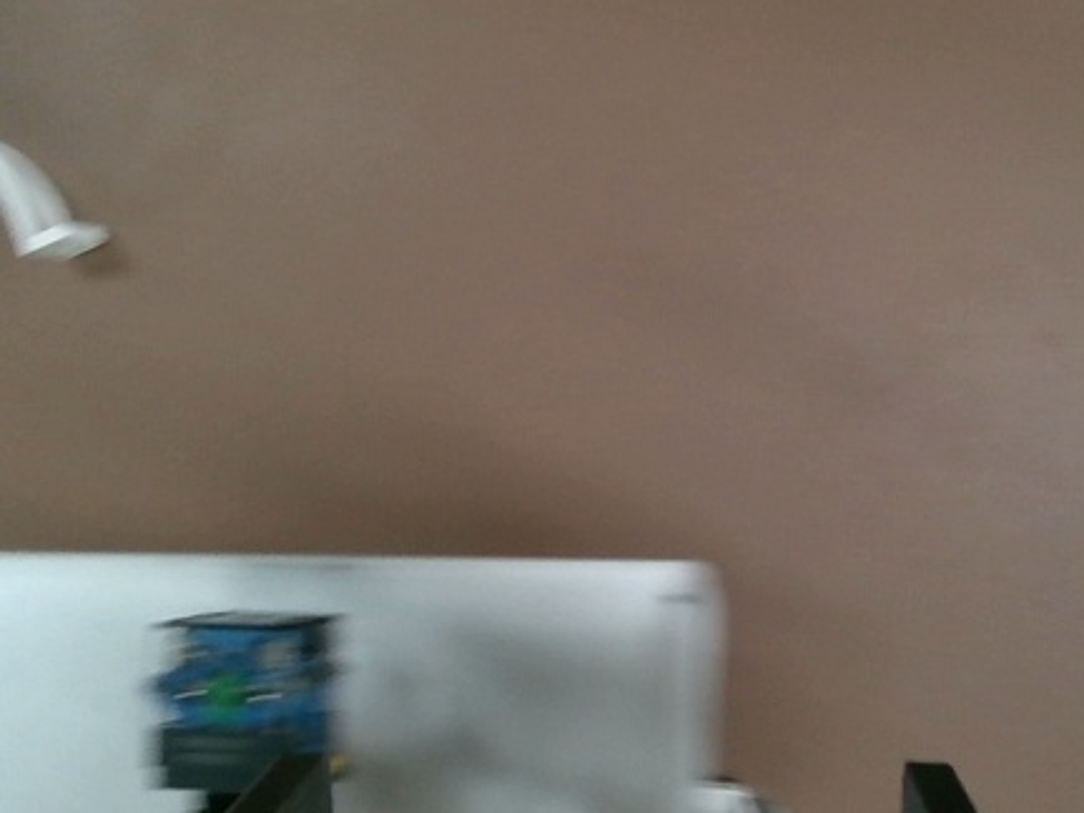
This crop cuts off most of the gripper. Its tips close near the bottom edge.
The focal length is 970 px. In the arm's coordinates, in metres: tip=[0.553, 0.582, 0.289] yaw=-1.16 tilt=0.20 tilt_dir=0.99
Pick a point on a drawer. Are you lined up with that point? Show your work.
Drawer: pixel (533, 774)
Spot straight below the gripper: (679, 676)
Offset right in the image ≈ -0.038 m
Offset up in the image ≈ -0.026 m
Image right, in the arm's axes = (cos(yaw), sin(yaw)) = (cos(-1.16), sin(-1.16)) = (0.399, -0.917)
Image up, in the arm's axes = (-sin(yaw), cos(yaw)) = (0.917, 0.399)
Move = offset right × image right + offset up × image up = -0.038 × (0.399, -0.917) + (-0.026) × (0.917, 0.399) = (-0.039, 0.024) m
New position = tip + move = (0.553, 0.582) + (-0.039, 0.024) = (0.514, 0.606) m
Length of the move = √((-0.039)² + 0.024²) = 0.046 m
Lined up (within 0.02 m)? 0.046 ≥ 0.02, so no
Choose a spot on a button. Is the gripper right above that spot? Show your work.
Button: pixel (247, 698)
Spot straight below the gripper: (679, 676)
Offset right in the image ≈ -0.094 m
Offset up in the image ≈ 0.002 m
Image right, in the arm's axes = (cos(yaw), sin(yaw)) = (cos(-1.16), sin(-1.16)) = (0.399, -0.917)
Image up, in the arm's axes = (-sin(yaw), cos(yaw)) = (0.917, 0.399)
Move = offset right × image right + offset up × image up = -0.094 × (0.399, -0.917) + 0.002 × (0.917, 0.399) = (-0.036, 0.087) m
New position = tip + move = (0.553, 0.582) + (-0.036, 0.087) = (0.517, 0.669) m
Length of the move = √((-0.036)² + 0.087²) = 0.094 m
Lined up (within 0.02 m)? 0.094 ≥ 0.02, so no
